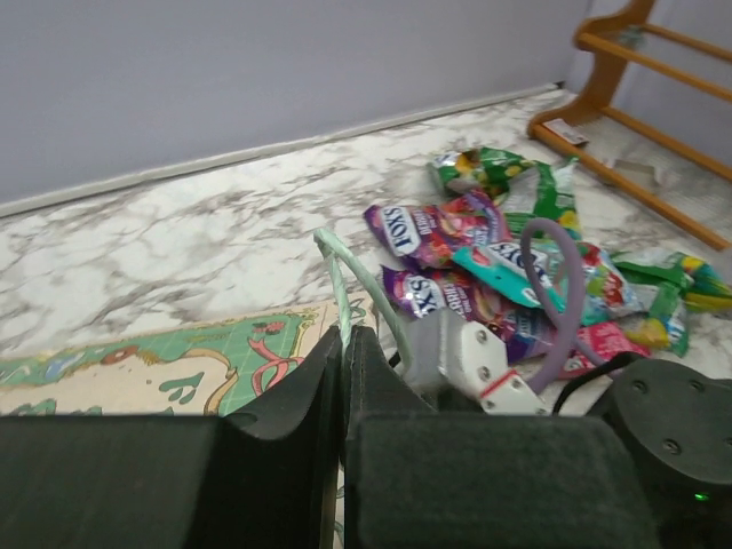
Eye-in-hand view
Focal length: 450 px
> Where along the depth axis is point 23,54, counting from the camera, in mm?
485 mm
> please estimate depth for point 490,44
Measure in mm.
773 mm
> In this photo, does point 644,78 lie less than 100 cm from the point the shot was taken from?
Yes
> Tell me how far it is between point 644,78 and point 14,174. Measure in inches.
37 in
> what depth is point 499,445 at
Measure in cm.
3 cm
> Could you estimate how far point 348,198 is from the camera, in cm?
60 cm
